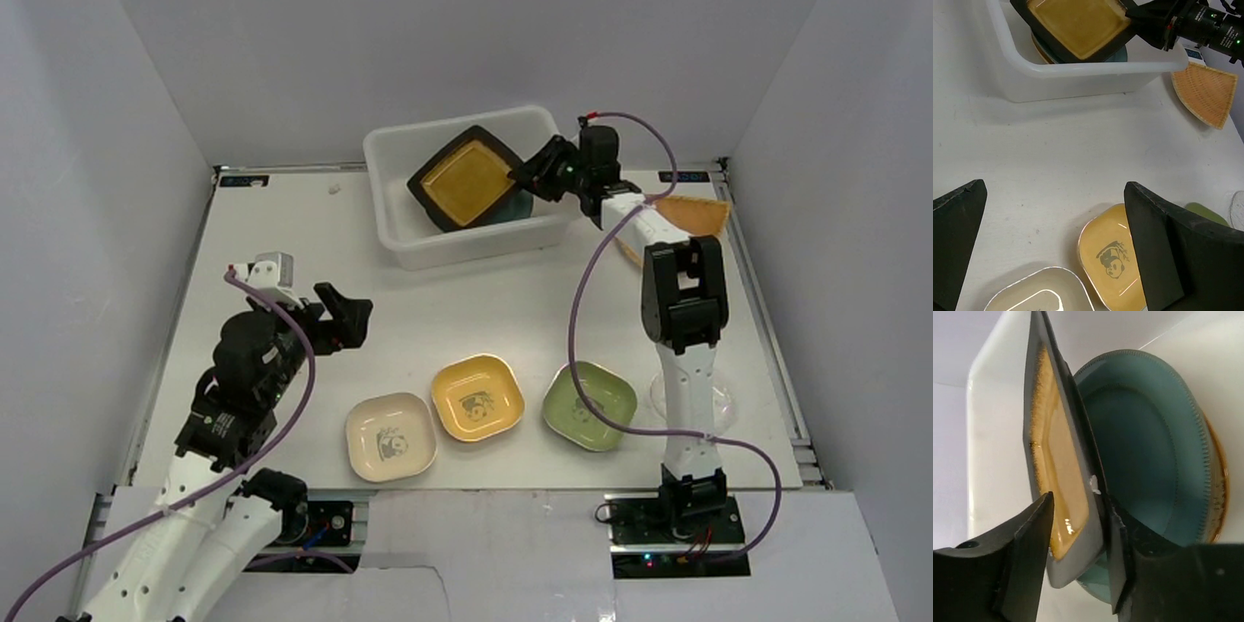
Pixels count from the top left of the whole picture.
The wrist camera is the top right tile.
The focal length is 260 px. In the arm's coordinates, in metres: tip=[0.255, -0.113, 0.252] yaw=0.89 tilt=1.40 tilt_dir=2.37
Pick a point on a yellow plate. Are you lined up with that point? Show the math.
Yellow plate: at (1110, 259)
Spot straight below the gripper: (984, 245)
Gap right in the picture ≈ 0.197 m
Gap up in the picture ≈ -0.008 m
Picture right, in the arm's axes = (cos(yaw), sin(yaw)) = (cos(0.89), sin(0.89)) = (0.629, 0.777)
Picture up, in the arm's axes = (-sin(yaw), cos(yaw)) = (-0.777, 0.629)
Move = gap right × picture right + gap up × picture up = 0.197 × (0.629, 0.777) + (-0.008) × (-0.777, 0.629) = (0.130, 0.148) m
New position = tip + move = (0.255, -0.113) + (0.130, 0.148) = (0.385, 0.035) m
Distance to move = √(0.130² + 0.148²) = 0.197 m
Lined up (within 0.02 m)? 0.197 ≥ 0.02, so no
